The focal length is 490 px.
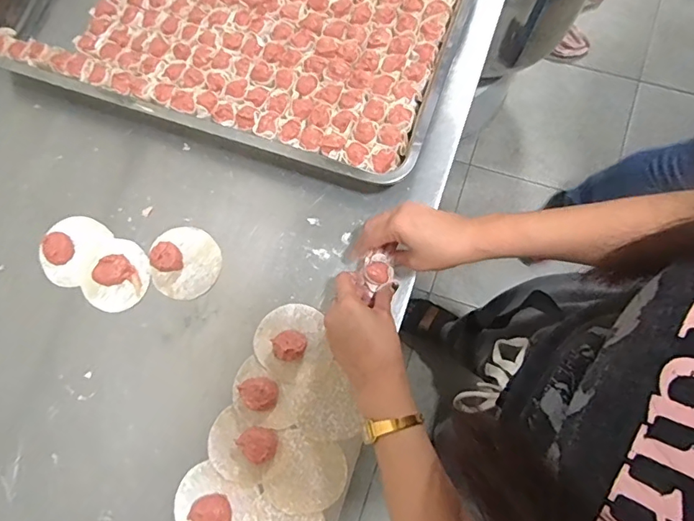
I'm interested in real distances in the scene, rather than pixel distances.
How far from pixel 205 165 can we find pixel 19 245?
0.236 meters

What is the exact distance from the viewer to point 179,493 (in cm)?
50.6

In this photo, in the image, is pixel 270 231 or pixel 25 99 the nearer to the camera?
pixel 270 231

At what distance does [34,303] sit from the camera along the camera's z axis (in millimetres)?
559

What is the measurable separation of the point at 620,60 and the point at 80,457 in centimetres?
164.5

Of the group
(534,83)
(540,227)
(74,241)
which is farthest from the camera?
(534,83)

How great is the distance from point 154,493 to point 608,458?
465mm

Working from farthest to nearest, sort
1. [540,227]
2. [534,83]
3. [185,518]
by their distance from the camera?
[534,83]
[185,518]
[540,227]

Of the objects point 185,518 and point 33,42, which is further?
point 33,42

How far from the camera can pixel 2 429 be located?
532 millimetres

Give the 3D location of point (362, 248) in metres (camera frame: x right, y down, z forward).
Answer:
(0.016, -0.012, 0.500)

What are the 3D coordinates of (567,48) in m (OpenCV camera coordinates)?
(0.661, -0.634, 1.459)

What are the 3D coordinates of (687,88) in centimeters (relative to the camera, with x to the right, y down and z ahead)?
(98.3, -49.6, 140.3)

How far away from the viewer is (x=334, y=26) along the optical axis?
590 millimetres

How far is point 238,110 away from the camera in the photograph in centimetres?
56.7

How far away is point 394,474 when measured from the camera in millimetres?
384

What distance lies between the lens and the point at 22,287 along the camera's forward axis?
564 millimetres

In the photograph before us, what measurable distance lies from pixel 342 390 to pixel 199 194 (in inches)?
11.13

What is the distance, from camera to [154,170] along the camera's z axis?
59.2cm

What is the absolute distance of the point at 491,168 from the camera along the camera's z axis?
1.400 m

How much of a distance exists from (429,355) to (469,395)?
33.21 inches

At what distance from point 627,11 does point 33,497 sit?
1.810 metres
